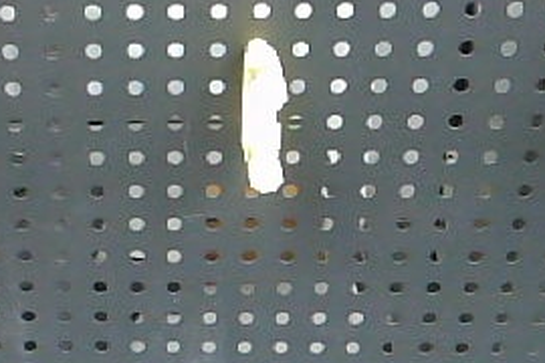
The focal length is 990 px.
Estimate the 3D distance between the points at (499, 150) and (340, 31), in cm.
8.7
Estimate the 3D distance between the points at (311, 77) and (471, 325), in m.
0.142
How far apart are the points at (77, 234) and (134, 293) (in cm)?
3.8
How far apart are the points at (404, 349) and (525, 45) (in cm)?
14.6
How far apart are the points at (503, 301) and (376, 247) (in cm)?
6.5
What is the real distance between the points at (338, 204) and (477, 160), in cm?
5.8
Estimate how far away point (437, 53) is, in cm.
38.0
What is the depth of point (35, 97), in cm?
38.7
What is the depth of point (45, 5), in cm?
36.9
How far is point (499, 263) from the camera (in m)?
0.423
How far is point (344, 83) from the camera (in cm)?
38.4
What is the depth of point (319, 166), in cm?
40.0
